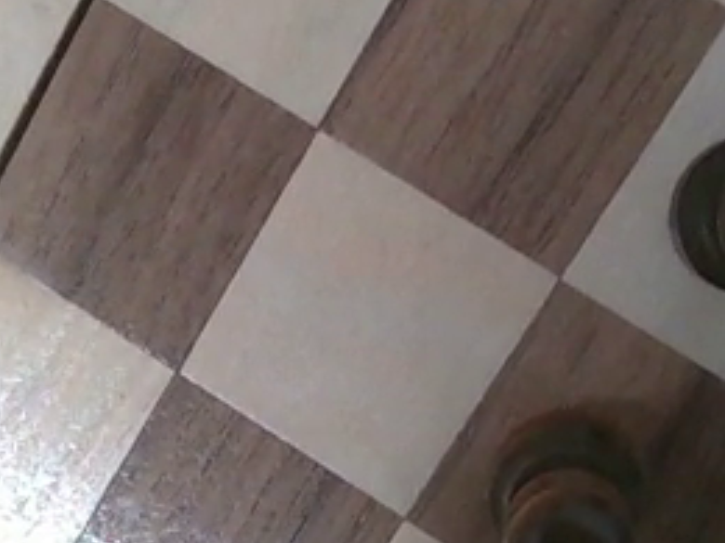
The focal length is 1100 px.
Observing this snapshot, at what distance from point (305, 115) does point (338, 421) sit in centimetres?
3.3

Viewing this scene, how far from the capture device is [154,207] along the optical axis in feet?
0.390

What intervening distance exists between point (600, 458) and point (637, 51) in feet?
0.132

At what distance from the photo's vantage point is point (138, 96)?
11.8 cm

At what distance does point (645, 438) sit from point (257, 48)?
0.057 metres

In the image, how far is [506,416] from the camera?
0.376ft

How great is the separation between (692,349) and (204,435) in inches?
2.07

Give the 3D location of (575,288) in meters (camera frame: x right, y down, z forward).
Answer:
(0.022, 0.002, 0.113)

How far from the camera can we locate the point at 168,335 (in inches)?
4.70

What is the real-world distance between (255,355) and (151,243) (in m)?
0.017

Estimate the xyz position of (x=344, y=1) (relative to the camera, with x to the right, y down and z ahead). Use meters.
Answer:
(-0.002, -0.027, 0.115)

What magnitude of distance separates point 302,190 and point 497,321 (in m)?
0.025

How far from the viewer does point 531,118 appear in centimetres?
11.2

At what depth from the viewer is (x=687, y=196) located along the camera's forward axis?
106 millimetres

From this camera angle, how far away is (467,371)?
0.115m

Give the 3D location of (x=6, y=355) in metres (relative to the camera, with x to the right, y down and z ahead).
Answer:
(-0.040, 0.010, 0.122)

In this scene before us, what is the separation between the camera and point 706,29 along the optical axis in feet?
0.359

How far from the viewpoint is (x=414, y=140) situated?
0.375ft
